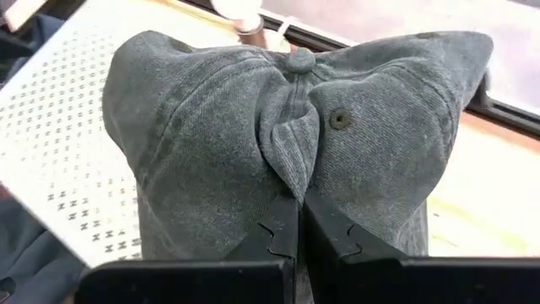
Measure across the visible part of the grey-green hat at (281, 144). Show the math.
True size ≈ 15.1 cm
Endpoints: (117, 144), (453, 145)
Size in the image = sqrt((453 - 117)^2 + (145 - 144)^2) = 336 px
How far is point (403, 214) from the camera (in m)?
0.114
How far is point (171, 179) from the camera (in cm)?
11.4
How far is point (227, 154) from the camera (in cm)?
10.6
